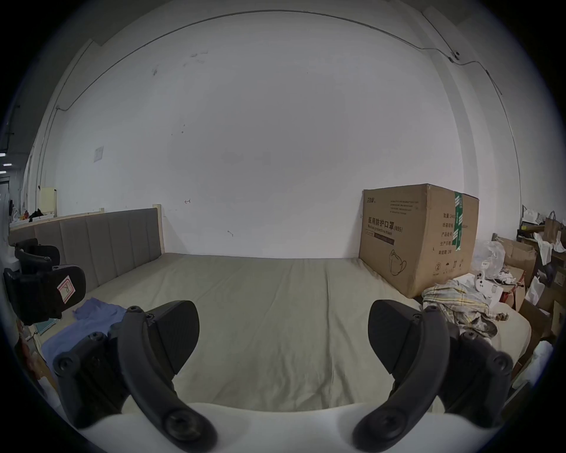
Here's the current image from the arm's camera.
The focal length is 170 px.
how far away is point (217, 249) from the camera in this shot
Options: 0.701 meters | 1.124 meters
Answer: 1.124 meters
closest to cam between point (230, 303) and point (415, 124)?
Options: point (230, 303) | point (415, 124)
Answer: point (230, 303)
How long would a straight line from point (217, 249) to point (369, 195) be?
Options: 9.366 meters | 4.603 meters | 2.262 meters | 1.112 meters
Answer: 1.112 meters
What distance separates point (311, 143) from the camera?
Options: 6.681 meters | 3.582 meters | 1.030 meters | 1.921 meters
Answer: 1.030 meters
distance from camera to point (369, 195)?
Options: 3.336 meters | 1.014 meters | 1.839 meters | 0.559 meters
Answer: 1.014 meters
From the camera, how far is point (266, 209)?
Options: 1.090 meters | 0.772 meters | 1.539 meters | 2.172 meters
Answer: 1.090 meters
What's the z-distance of point (187, 221) from the camera?
Options: 1.093 meters | 2.118 meters
Answer: 1.093 meters
